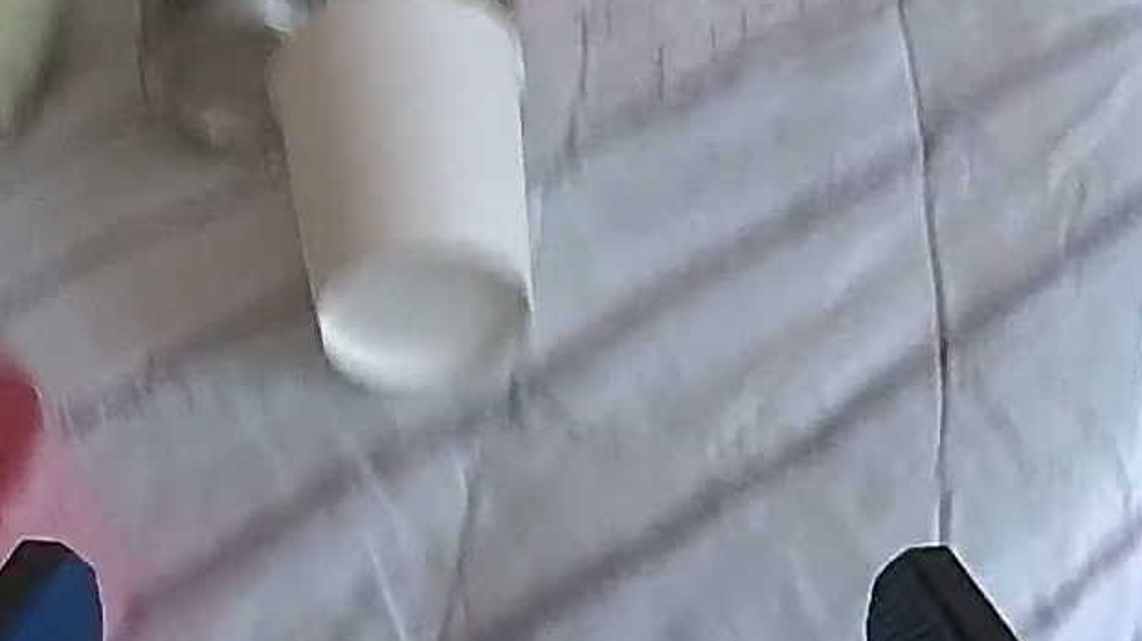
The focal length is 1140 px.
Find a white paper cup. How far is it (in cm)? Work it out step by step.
Pixel: (403, 78)
Edge pixels: (295, 202), (522, 158)
Size in pixels = sqrt((522 - 295)^2 + (202 - 158)^2) = 231 px
Physical size: about 5.7 cm
Depth = focal length * physical size / size in pixels = 1140 * 5.7 / 231 = 28.1 cm
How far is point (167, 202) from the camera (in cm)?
35.8
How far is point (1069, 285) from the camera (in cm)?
26.6
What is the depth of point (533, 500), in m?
0.255
